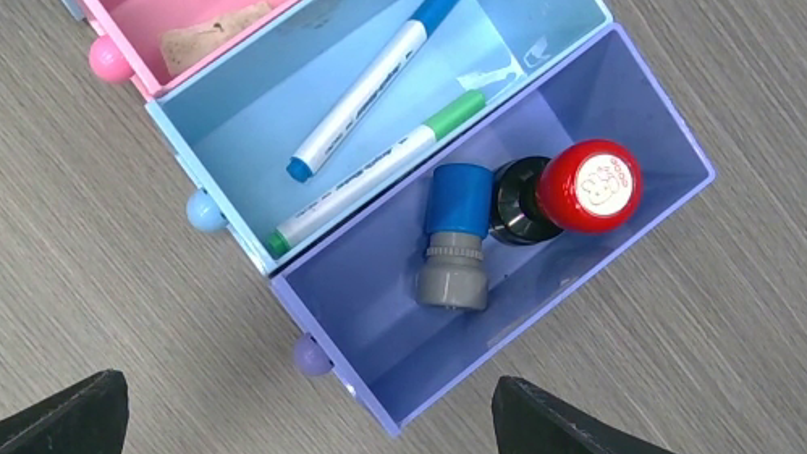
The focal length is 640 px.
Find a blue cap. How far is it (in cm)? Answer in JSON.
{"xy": [463, 188], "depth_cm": 28.0}
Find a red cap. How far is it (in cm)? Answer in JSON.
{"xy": [592, 184], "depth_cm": 23.6}
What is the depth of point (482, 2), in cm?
30.3
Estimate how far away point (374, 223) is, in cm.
30.3
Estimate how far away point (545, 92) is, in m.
0.305
